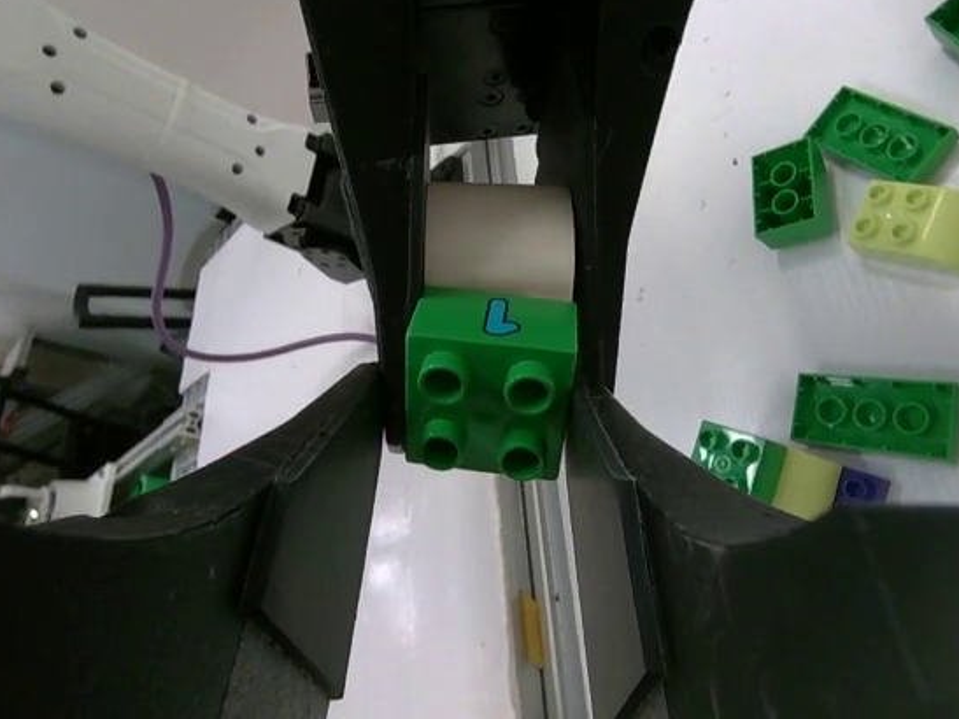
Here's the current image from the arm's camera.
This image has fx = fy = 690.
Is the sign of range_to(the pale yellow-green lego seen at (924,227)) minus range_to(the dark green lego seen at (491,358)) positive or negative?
positive

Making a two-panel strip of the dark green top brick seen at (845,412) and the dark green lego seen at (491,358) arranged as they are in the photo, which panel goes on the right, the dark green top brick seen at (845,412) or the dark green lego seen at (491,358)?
the dark green top brick

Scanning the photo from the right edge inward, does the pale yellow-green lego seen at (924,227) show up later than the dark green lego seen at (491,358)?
no

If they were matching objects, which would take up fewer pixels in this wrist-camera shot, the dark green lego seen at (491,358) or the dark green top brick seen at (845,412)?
the dark green top brick

